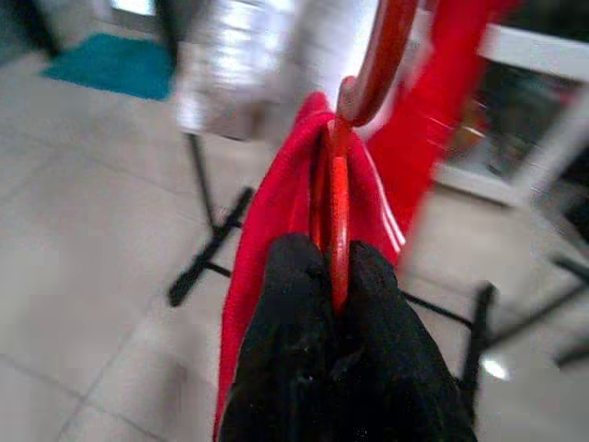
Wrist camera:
Between point (105, 399) and point (435, 304), the one more in the foreground is point (105, 399).
The photo places point (289, 210) at a depth of 11 cm.
Measured in 3D, the distance from point (106, 421) to point (105, 399) is 4 cm.
The 3D distance between point (158, 302) and point (386, 285) comes to 85 cm.
Looking at point (106, 421) and point (386, 285), the one further back is point (106, 421).
The distance between the lens and point (134, 319) is 82 cm.
In camera coordinates, point (158, 302) has a depth of 84 cm.
